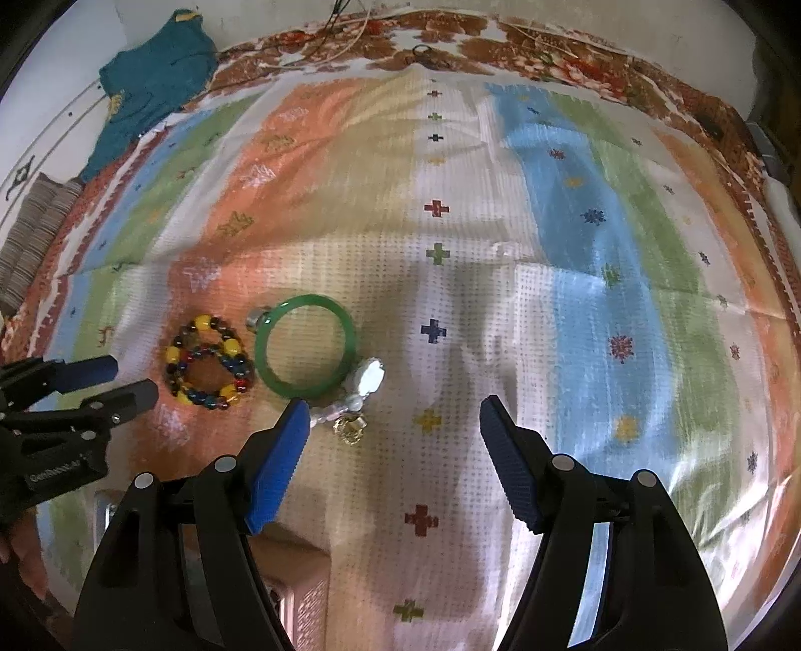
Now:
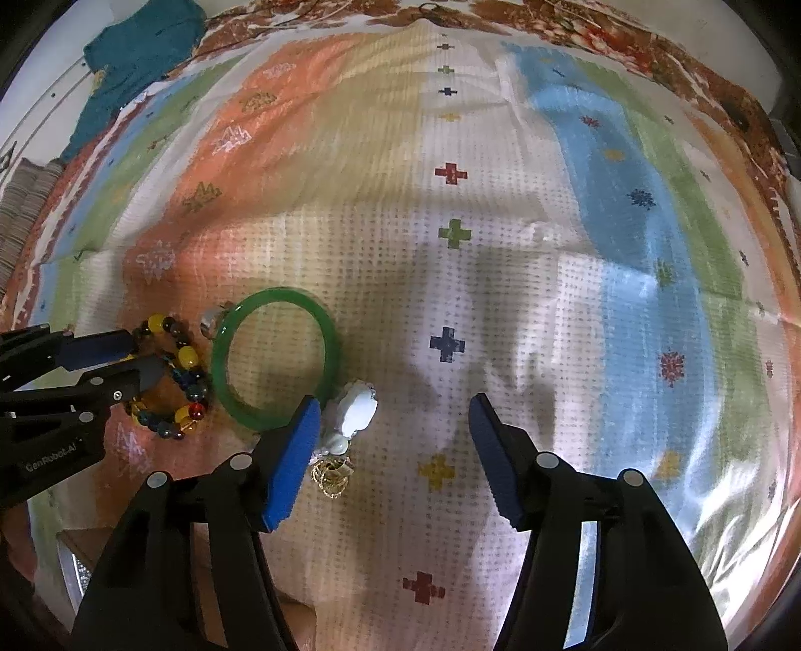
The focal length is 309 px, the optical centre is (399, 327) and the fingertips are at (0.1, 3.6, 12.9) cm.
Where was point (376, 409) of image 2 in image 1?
[383, 377]
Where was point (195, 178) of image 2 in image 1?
[228, 207]
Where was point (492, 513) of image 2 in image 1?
[472, 451]
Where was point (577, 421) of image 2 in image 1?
[537, 387]
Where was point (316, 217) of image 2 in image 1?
[337, 242]
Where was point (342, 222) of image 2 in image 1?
[356, 246]
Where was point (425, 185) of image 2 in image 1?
[417, 217]
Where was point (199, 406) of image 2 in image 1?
[244, 381]
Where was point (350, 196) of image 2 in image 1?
[361, 227]
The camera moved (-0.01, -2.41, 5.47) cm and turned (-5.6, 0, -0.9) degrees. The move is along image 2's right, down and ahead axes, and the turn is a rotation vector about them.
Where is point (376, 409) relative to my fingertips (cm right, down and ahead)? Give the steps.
Match in image 1: (383, 377)
Lens distortion: small
Without the rotation = (383, 377) rotated by (5.6, 0, 0.9) degrees = (383, 346)
Shift in y = 346 - 409 = -63 px
Pixels from centre = 346 - 327 = 19 px
Depth = (focal length * move down - pixels from centre * move ahead) / shift = (309 * (-2.41) - 19 * 5.47) / (-63) = (-744.69 - 103.93) / (-63) = -848.62 / (-63) = 13.5 cm
Right of the camera = (x - centre x) * depth / focal length = (376 - 399) * 13.5 / 309 = -1.0 cm
Down from the camera = (y - centre y) * depth / focal length = (409 - 327) * 13.5 / 309 = 3.6 cm
Offset = (right, down, depth) - fingertips = (-1.0, 3.6, 13.5) - (0.1, 3.6, 12.9) = (-1.1, 0.0, 0.6) cm
Between the fingers? maybe
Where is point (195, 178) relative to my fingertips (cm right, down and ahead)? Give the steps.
Match in image 1: (228, 207)
Lens distortion: too large to triangulate
Depth by eye ~ 19.6 cm
Right of the camera ~ -17.3 cm
Down from the camera ~ -12.7 cm
Offset = (right, down, depth) - fingertips = (-17.3, -12.7, 19.6) - (0.1, 3.6, 12.9) = (-17.4, -16.3, 6.7) cm
Between the fingers? no
